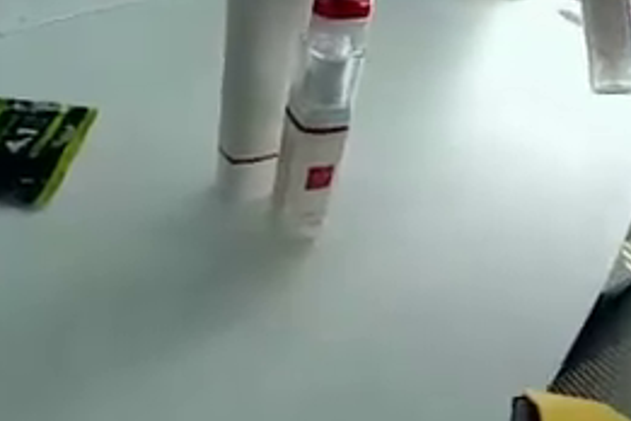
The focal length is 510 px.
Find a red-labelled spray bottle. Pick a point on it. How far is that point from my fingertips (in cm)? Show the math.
Where the fingertips would meet: pixel (236, 368), depth ≈ 12.4 cm
Red-labelled spray bottle: pixel (325, 85), depth ≈ 23.7 cm
Forward = object depth - fingertip depth = 23.7 - 12.4 = 11.3 cm
Right of the fingertips ≈ 4.0 cm
Down from the fingertips ≈ -9.1 cm
Straight-line distance = √(forward² + right² + down²) = √(11.3² + 4.0² + (-9.1)²) = 15.0 cm
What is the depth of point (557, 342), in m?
0.247
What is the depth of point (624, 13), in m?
0.191
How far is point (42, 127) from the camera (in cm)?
36.0
